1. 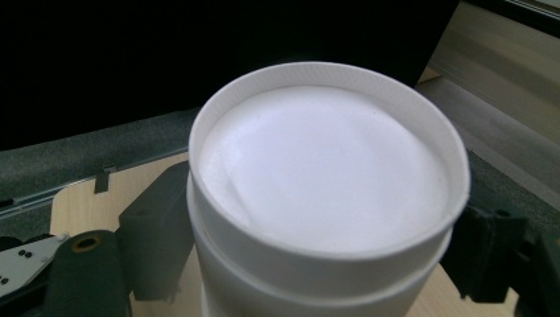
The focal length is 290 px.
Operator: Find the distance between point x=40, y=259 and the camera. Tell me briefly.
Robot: The camera is 23 cm from point x=40, y=259.
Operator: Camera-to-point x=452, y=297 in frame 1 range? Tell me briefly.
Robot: Roughly 36 cm from the viewpoint.
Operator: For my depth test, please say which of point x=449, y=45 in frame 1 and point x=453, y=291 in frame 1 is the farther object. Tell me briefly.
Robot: Looks like point x=449, y=45 in frame 1.
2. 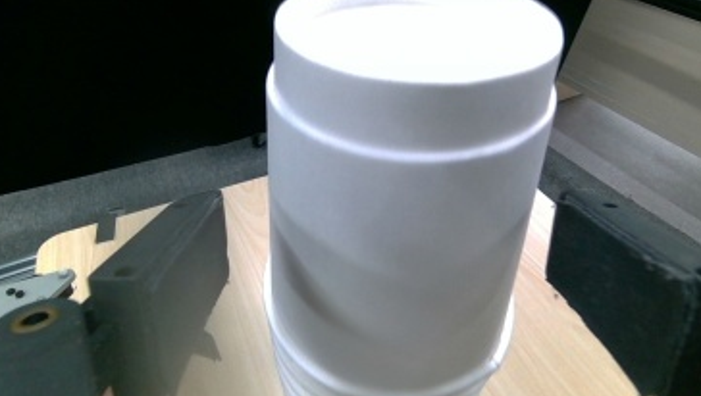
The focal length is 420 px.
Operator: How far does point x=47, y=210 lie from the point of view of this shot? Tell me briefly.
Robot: 148 cm.
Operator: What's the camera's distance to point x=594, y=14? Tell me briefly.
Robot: That's 137 cm.
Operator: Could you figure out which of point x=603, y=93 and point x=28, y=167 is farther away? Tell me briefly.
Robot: That's point x=603, y=93.
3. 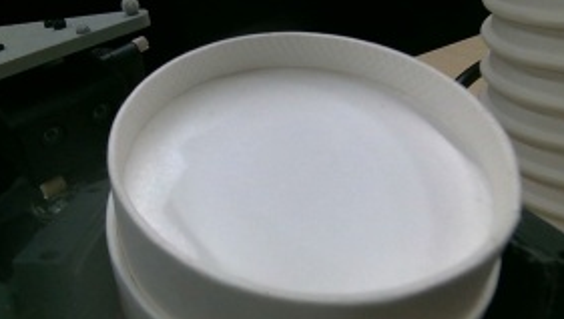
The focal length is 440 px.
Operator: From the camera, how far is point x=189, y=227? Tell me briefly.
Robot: It's about 7 cm away.
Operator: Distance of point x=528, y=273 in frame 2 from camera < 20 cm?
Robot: No.
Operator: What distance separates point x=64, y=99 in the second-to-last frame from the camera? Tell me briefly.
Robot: The depth is 110 cm.
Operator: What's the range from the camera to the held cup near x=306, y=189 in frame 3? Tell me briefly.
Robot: Close to 7 cm.
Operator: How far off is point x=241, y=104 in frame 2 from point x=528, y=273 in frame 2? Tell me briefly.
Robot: Estimated: 103 cm.
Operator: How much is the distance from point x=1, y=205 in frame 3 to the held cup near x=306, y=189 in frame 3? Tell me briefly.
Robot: About 13 cm.
